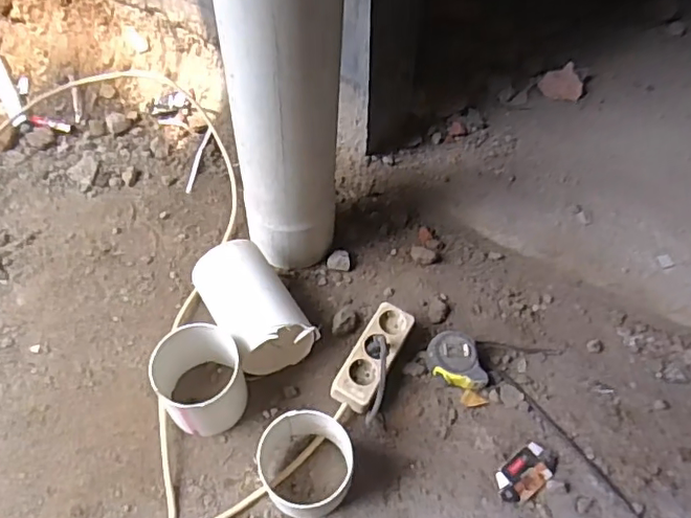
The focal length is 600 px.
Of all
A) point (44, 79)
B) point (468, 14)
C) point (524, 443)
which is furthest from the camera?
point (44, 79)

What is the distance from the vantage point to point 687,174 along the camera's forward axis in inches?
41.15

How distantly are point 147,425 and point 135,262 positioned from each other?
300mm

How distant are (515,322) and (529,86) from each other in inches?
20.34

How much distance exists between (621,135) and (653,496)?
0.65 m

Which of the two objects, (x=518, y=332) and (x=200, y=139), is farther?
(x=200, y=139)

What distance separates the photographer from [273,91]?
2.191 feet

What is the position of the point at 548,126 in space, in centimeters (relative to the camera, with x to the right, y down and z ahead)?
(38.3, -25.2, 114.8)

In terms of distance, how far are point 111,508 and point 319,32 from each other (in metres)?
0.65

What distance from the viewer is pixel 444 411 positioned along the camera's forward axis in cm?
86.2

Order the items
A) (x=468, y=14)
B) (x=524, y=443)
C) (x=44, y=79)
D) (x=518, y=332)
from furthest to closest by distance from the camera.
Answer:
(x=44, y=79) > (x=468, y=14) > (x=518, y=332) > (x=524, y=443)

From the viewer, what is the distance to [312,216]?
3.053 feet

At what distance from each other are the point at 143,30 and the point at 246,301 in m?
0.73

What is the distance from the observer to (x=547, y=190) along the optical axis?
103.4 centimetres

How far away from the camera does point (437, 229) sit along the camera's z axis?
1.05 metres

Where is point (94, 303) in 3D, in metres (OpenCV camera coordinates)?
(-0.409, 0.073, 0.979)

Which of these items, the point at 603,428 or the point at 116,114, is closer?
the point at 603,428

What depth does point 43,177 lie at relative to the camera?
115.5 cm

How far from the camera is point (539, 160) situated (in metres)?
1.08

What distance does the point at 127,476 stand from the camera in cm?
81.5

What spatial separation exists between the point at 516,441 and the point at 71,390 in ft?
2.10

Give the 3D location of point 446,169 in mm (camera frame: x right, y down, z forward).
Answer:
(181, -162, 1086)

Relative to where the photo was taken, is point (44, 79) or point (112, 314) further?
point (44, 79)
